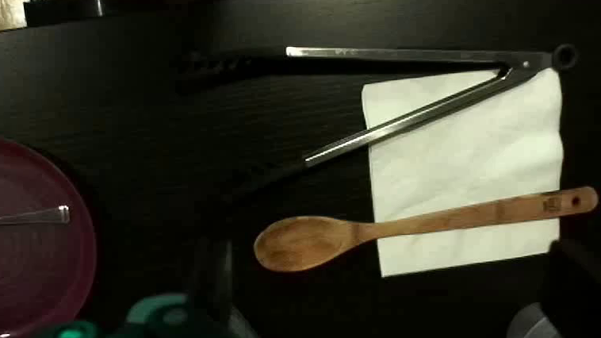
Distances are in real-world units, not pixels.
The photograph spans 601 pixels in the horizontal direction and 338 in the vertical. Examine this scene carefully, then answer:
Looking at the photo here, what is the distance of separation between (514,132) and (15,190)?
417mm

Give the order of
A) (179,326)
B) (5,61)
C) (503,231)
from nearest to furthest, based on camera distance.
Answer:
(179,326) → (5,61) → (503,231)

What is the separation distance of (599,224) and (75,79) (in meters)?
0.47

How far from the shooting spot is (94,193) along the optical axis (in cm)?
46.9

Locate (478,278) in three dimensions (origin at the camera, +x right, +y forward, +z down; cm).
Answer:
(15.7, 51.9, 9.7)

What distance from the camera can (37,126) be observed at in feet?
1.50

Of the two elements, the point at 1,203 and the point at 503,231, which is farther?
the point at 503,231

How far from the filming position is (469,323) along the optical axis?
524 millimetres

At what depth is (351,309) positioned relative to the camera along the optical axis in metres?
0.51

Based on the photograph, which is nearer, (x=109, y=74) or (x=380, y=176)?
(x=109, y=74)

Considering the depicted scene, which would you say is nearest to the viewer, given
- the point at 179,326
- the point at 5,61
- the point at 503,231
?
the point at 179,326

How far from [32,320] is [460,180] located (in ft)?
1.25

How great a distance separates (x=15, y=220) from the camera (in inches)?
18.03

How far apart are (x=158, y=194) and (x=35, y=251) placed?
111 millimetres

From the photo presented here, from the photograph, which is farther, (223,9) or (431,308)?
(431,308)

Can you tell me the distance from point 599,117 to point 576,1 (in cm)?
9.9

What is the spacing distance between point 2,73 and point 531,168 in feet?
1.45

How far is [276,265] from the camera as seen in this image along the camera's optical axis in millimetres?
486

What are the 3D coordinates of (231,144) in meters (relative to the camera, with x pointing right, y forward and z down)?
(-0.057, 0.479, -0.020)

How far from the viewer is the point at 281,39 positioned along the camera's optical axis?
47.6 cm

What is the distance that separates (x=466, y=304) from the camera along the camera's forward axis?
52.1 centimetres

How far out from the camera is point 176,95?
470 millimetres

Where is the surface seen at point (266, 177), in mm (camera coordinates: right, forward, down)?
(-29, 481, 7)
